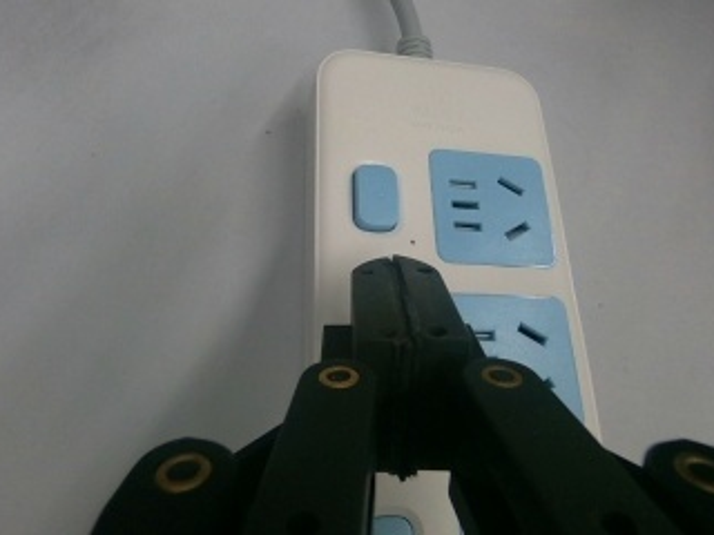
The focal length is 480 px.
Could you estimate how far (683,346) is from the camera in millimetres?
164

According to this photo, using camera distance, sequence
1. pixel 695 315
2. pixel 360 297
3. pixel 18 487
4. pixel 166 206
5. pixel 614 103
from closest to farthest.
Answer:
1. pixel 360 297
2. pixel 18 487
3. pixel 166 206
4. pixel 695 315
5. pixel 614 103

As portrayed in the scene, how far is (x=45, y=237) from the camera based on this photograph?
13.4cm

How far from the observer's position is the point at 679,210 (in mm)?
185

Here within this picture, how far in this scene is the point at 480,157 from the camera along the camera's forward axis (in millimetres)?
138

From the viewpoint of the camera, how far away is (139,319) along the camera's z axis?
0.433 ft

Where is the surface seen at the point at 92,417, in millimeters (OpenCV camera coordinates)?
(-68, 39, 121)

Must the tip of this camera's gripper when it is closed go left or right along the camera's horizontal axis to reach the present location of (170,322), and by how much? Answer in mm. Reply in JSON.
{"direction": "left", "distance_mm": 60}

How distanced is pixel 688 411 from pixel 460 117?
4.66 inches

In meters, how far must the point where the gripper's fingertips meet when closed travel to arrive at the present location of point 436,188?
0.04

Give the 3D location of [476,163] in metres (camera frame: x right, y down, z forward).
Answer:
(0.034, -0.029, 0.137)

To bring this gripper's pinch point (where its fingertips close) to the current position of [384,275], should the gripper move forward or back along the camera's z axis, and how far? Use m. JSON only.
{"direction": "back", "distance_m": 0.018}

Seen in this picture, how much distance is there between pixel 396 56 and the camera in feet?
0.48

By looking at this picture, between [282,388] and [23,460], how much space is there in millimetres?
65

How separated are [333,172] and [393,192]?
0.02 metres

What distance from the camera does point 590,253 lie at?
0.557ft

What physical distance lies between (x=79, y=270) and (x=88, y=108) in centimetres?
5.5

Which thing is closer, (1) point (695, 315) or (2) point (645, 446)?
(2) point (645, 446)

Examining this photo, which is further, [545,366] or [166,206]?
[166,206]

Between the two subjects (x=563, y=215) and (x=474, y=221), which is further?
(x=563, y=215)

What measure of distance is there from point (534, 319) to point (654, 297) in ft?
0.24

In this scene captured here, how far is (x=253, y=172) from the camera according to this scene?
0.507ft

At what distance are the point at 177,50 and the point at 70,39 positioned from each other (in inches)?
1.37

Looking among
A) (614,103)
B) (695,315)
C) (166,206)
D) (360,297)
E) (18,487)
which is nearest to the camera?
(360,297)

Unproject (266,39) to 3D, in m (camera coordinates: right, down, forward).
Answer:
(-0.033, -0.083, 0.174)

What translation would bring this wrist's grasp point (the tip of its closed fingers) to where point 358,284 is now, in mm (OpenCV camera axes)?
(-7, -3, -21)

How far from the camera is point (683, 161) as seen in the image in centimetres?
19.4
